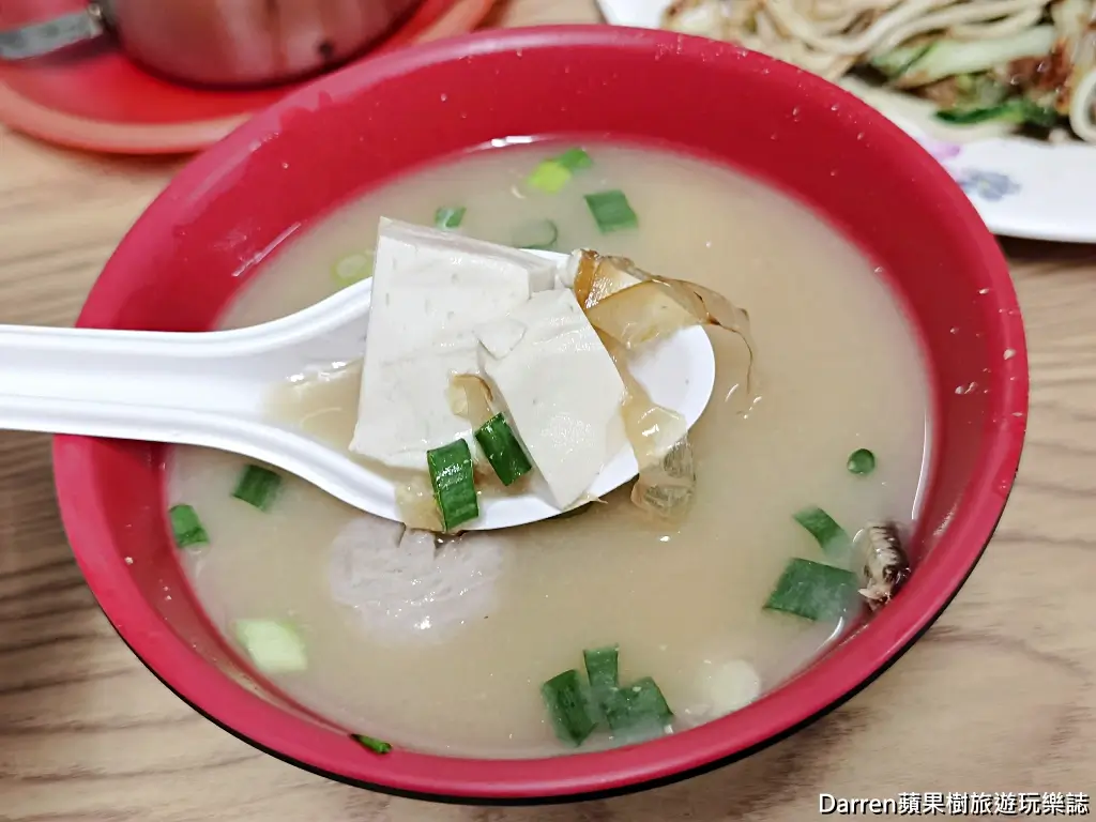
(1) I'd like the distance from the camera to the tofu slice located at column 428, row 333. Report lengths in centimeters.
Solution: roughly 19.1cm
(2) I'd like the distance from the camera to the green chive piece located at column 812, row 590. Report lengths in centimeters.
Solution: roughly 18.4cm
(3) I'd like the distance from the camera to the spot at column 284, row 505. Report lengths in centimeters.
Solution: roughly 20.1cm
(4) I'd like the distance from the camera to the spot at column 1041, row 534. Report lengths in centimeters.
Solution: roughly 19.7cm
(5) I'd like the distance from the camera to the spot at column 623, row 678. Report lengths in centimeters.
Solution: roughly 18.2cm
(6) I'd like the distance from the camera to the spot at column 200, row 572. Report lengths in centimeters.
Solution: roughly 19.7cm
